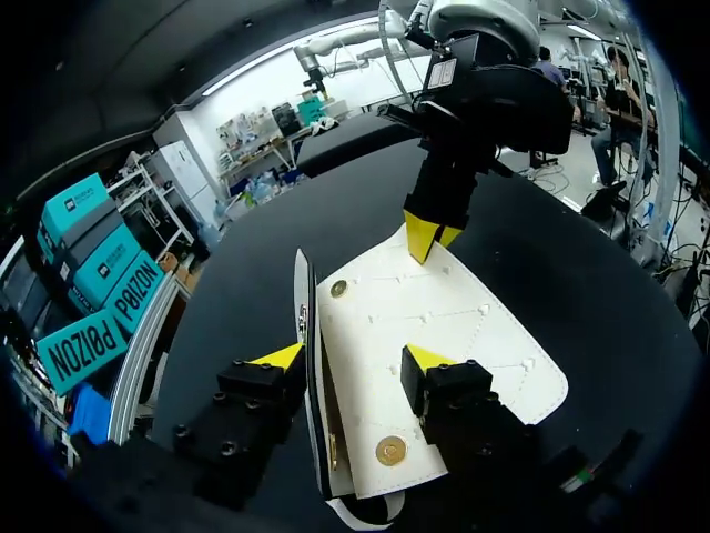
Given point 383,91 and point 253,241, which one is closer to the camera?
point 253,241

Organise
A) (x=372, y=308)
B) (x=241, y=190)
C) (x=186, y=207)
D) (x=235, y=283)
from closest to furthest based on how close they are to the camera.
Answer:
(x=372, y=308)
(x=235, y=283)
(x=186, y=207)
(x=241, y=190)

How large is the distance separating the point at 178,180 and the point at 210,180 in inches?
36.77

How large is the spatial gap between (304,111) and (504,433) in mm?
4639

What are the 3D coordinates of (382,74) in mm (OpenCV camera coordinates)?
(524, -3595, 3355)

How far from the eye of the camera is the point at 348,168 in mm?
648

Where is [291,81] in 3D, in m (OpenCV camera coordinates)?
(-1.184, -3.429, 3.292)

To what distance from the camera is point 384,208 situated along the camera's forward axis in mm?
390

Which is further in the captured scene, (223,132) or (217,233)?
(223,132)

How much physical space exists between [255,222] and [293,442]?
1.945 feet

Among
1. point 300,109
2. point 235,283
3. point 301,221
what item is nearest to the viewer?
point 235,283

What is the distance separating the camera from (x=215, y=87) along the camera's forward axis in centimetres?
302.3

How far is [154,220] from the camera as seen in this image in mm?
2495

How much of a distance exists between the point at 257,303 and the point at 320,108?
4416 millimetres

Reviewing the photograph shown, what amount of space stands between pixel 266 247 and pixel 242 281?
0.096m

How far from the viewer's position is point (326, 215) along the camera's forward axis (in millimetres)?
454

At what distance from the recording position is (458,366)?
8.1cm

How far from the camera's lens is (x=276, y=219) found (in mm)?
563

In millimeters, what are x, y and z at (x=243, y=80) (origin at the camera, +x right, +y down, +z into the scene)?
(-2132, -3541, 3086)

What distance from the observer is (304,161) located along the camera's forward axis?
102.2 centimetres

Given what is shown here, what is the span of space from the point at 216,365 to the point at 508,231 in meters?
0.419

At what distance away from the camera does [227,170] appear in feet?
12.678
